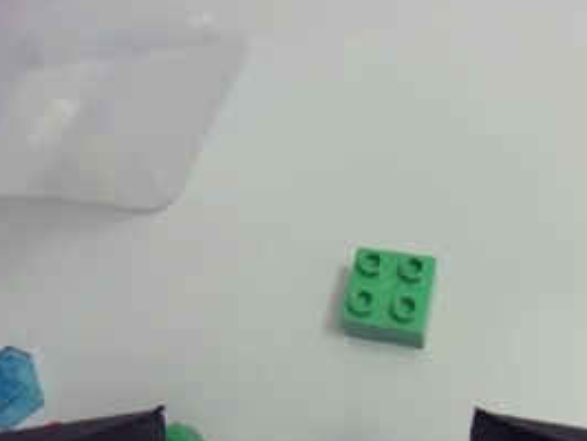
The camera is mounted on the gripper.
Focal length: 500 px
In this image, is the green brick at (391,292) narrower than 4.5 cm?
Yes
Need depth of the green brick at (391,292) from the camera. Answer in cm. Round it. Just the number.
19
